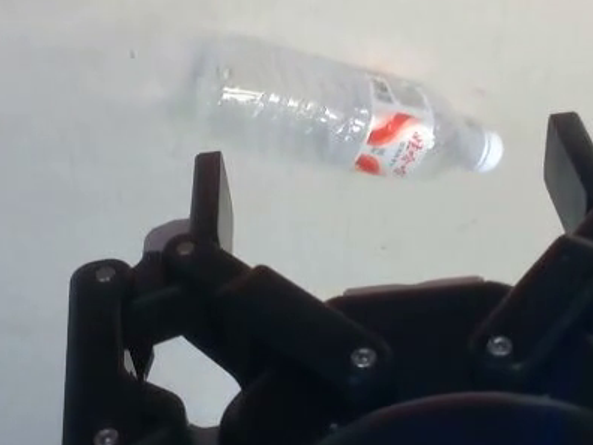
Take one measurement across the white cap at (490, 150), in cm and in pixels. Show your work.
True size ≈ 2.8 cm
Endpoints: (485, 170), (496, 133)
Size in pixels = sqrt((496 - 485)^2 + (170 - 133)^2) = 39 px
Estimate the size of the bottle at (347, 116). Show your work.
True size ≈ 22.9 cm
Endpoints: (195, 80), (502, 153)
Size in pixels = sqrt((502 - 195)^2 + (153 - 80)^2) = 316 px
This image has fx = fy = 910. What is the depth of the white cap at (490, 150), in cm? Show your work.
Depth = focal length * true size / size in pixels = 910 * 2.8 / 39 = 65.3 cm
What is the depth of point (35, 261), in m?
0.73
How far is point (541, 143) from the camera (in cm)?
72.4
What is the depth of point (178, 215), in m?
0.72
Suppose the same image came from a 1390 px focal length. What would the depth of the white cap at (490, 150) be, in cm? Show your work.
Depth = focal length * true size / size in pixels = 1390 * 2.8 / 39 = 99.8 cm
